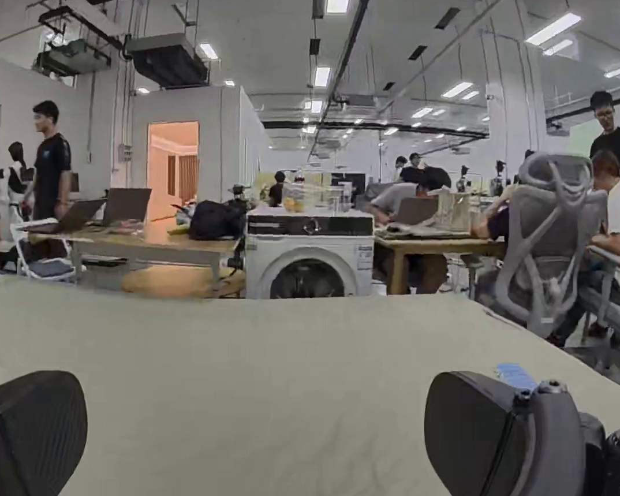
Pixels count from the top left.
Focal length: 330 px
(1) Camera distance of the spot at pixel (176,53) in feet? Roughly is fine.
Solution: 15 ft.
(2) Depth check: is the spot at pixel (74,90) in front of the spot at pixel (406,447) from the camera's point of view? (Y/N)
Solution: N.
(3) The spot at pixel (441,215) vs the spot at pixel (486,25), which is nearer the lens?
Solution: The spot at pixel (441,215).
